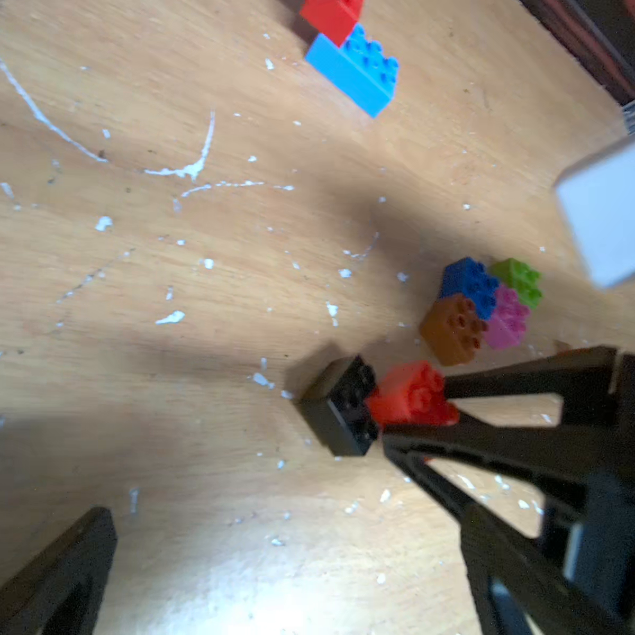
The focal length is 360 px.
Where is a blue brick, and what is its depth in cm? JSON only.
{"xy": [357, 67], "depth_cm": 23.7}
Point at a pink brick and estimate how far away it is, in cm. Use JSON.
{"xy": [505, 334], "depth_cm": 25.5}
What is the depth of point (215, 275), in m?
0.168
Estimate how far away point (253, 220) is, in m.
0.186
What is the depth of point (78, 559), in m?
0.079
